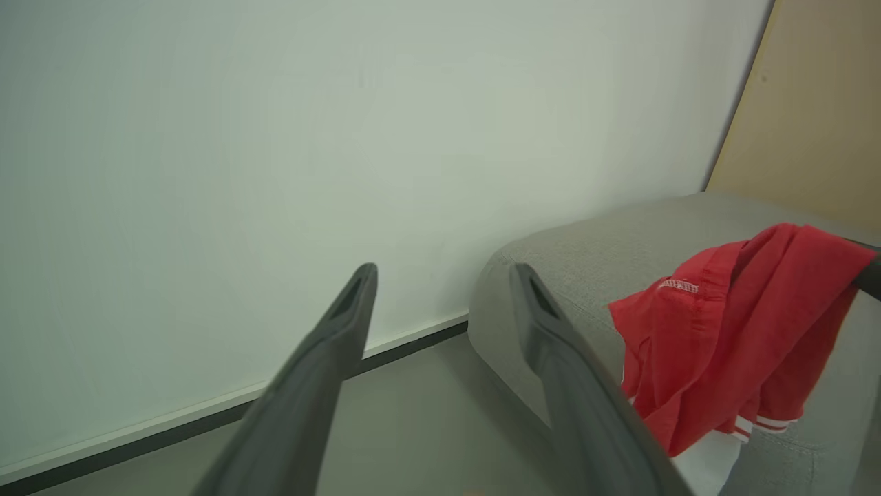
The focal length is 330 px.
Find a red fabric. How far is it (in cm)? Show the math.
Pixel: (729, 328)
Edges: (722, 245), (785, 424)
Size in pixels = √((785 − 722)² + (424 − 245)²) = 190 px
Actual size ≈ 14.6 cm
Depth = focal length × actual size ÷ size in pixels = 330 × 14.6 ÷ 190 = 25.4 cm
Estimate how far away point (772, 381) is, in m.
0.238
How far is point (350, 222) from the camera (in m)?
0.577
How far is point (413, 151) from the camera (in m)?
0.588
